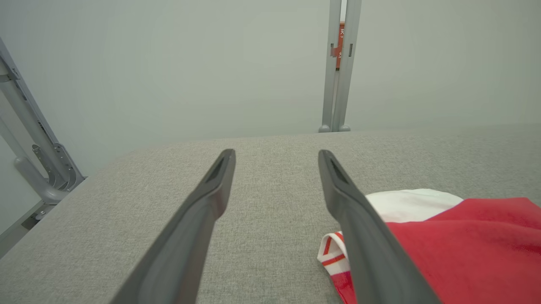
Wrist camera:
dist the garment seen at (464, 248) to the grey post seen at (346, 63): 58 centimetres
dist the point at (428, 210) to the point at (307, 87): 54 centimetres
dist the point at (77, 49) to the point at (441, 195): 91 centimetres
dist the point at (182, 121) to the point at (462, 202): 73 centimetres
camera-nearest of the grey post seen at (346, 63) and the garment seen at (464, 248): the garment
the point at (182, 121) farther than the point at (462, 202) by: 54 centimetres
